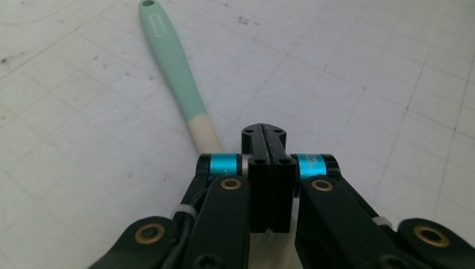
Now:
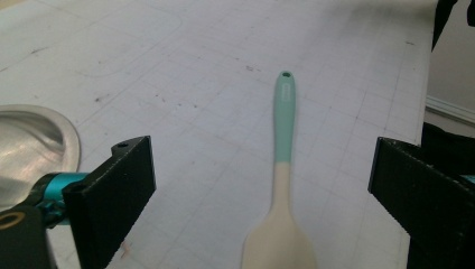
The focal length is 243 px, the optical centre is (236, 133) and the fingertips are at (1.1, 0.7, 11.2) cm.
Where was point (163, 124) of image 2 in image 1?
[95, 106]
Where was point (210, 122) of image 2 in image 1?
[168, 106]
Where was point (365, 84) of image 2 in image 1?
[424, 52]
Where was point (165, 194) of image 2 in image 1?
[72, 232]
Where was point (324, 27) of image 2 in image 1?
out of view
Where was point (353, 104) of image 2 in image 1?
[402, 85]
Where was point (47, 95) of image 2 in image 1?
out of view
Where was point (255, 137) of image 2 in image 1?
[237, 134]
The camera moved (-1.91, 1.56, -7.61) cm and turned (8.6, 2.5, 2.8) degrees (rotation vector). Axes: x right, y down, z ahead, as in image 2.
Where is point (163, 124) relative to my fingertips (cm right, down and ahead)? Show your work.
Same point in image 1: (95, 106)
Lens distortion: small
Corrected for the turn = (95, 106) rotated by (-8.6, -2.5, -2.8) degrees = (81, 150)
Parallax in x = 81 - 163 = -82 px
Pixels from centre = 81 - 236 = -155 px
Depth = (focal length · move right - pixels from centre · move ahead) / parallax = (243 · (-1.91) - (-155) · (-7.61)) / (-82) = (-464.13 - 1179.55) / (-82) = -1643.68 / (-82) = 20.0 cm
Right of the camera = (x - centre x) · depth / focal length = (163 - 236) · 20.0 / 243 = -6.0 cm
Down from the camera = (y - centre y) · depth / focal length = (124 - 133) · 20.0 / 243 = -0.7 cm
Offset = (right, down, depth) - fingertips = (-6.0, -0.7, 20.0) - (1.1, 0.7, 11.2) = (-7.1, -1.4, 8.8) cm
Between the fingers? no
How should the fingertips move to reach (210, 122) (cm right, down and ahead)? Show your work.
Same point in image 1: (168, 106)
Lens distortion: small
Corrected for the turn = (168, 106) rotated by (-8.6, -2.5, -2.8) degrees = (156, 146)
Parallax in x = 156 - 210 = -54 px
Pixels from centre = 156 - 236 = -80 px
Depth = (focal length · move right - pixels from centre · move ahead) / parallax = (243 · (-1.91) - (-80) · (-7.61)) / (-54) = (-464.13 - 608.8) / (-54) = -1072.93 / (-54) = 19.9 cm
Right of the camera = (x - centre x) · depth / focal length = (210 - 236) · 19.9 / 243 = -2.1 cm
Down from the camera = (y - centre y) · depth / focal length = (122 - 133) · 19.9 / 243 = -0.9 cm
Offset = (right, down, depth) - fingertips = (-2.1, -0.9, 19.9) - (1.1, 0.7, 11.2) = (-3.2, -1.6, 8.7) cm
Between the fingers? no
